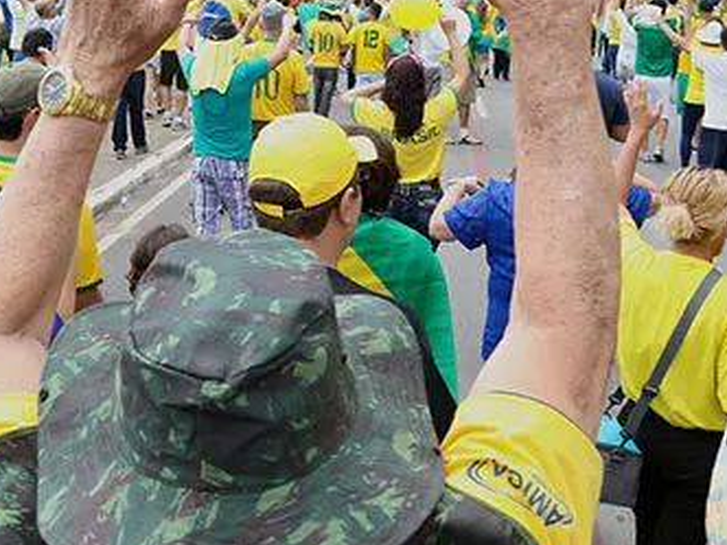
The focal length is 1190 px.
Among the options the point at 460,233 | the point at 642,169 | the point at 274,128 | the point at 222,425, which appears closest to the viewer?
the point at 222,425

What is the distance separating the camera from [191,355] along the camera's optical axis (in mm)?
1000

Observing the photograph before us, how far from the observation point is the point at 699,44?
1209 cm

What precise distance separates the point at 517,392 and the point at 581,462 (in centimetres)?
10

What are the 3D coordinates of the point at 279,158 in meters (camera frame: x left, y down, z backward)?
(0.22, -0.30, -3.12)

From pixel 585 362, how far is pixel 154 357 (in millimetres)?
572

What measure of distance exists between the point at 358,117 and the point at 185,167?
700cm

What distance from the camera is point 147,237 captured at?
3637 mm

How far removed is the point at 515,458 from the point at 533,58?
474mm

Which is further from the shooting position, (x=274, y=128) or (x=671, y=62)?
(x=671, y=62)

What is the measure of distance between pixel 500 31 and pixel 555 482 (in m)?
21.7

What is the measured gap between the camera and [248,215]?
8208 mm

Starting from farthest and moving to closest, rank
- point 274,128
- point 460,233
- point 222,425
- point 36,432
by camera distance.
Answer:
point 460,233 → point 274,128 → point 36,432 → point 222,425

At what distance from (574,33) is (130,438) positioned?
0.72 meters

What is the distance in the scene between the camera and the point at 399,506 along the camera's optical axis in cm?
107

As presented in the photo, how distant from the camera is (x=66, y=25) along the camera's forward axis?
1.55m

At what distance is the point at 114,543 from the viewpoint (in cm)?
104

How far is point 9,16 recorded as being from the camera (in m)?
15.7

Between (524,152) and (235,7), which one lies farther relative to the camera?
(235,7)

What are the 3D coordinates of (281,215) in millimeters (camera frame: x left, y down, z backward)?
(215, -149, -3118)

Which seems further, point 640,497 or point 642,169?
point 642,169

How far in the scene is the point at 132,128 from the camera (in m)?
14.0

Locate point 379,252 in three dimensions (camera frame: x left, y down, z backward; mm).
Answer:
(-48, -63, -3829)
